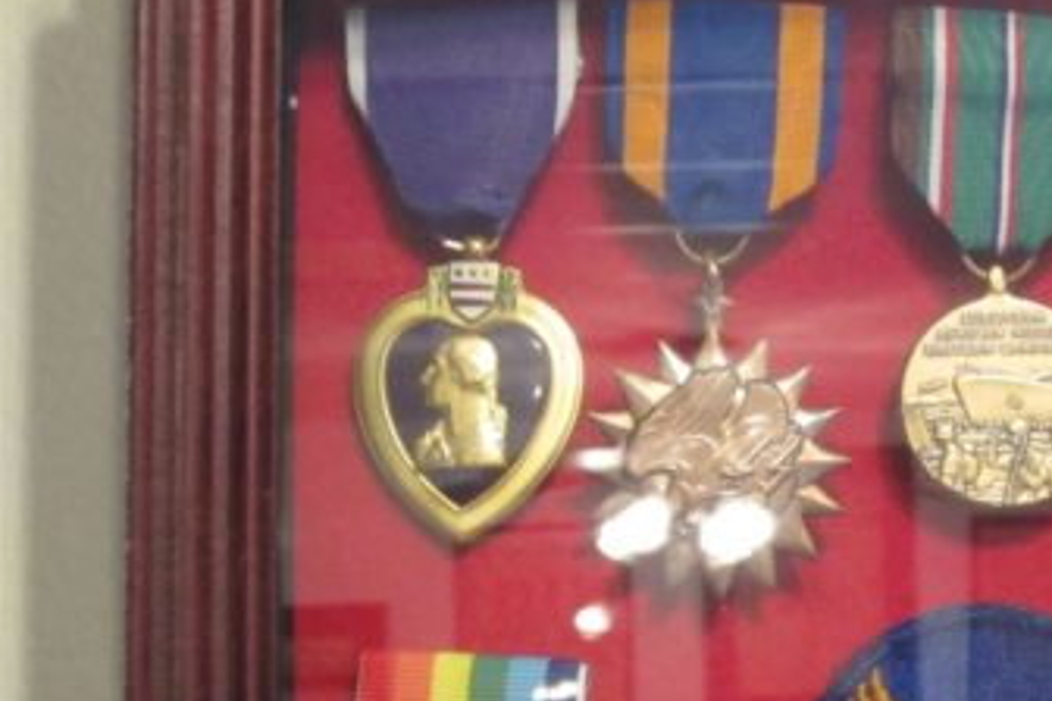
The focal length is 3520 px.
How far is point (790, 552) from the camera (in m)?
0.519
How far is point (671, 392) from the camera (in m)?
0.520
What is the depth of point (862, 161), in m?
0.527
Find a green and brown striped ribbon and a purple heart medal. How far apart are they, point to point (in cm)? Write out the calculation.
Green and brown striped ribbon: pixel (1006, 120), depth ≈ 52.7 cm
Purple heart medal: pixel (474, 311), depth ≈ 51.8 cm
Difference across the image ≈ 8.4 cm
Depth difference = 52.7 - 51.8 = 0.9 cm
Total distance = √(difference across the image² + depth difference²) = √(8.4² + 0.9²) = 8.4 cm
